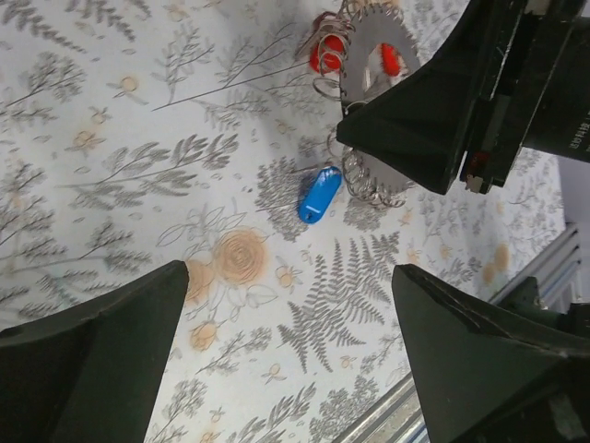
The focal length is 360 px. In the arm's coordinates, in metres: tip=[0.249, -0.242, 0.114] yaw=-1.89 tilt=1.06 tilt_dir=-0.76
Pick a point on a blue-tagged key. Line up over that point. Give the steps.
Blue-tagged key: pixel (316, 202)
Spot straight below the gripper: (193, 259)
Offset right in the image ≈ 0.093 m
Offset up in the image ≈ 0.041 m
Image right, in the arm's axes = (cos(yaw), sin(yaw)) = (cos(-1.89), sin(-1.89)) = (-0.314, -0.949)
Image up, in the arm's axes = (-sin(yaw), cos(yaw)) = (0.949, -0.314)
Move = offset right * image right + offset up * image up = 0.093 * (-0.314, -0.949) + 0.041 * (0.949, -0.314) = (0.010, -0.101) m
New position = tip + move = (0.249, -0.242) + (0.010, -0.101) = (0.259, -0.343) m
Distance to move = sqrt(0.010^2 + (-0.101)^2) = 0.101 m
Lined up to begin with (within 0.02 m)? 0.101 >= 0.02, so no
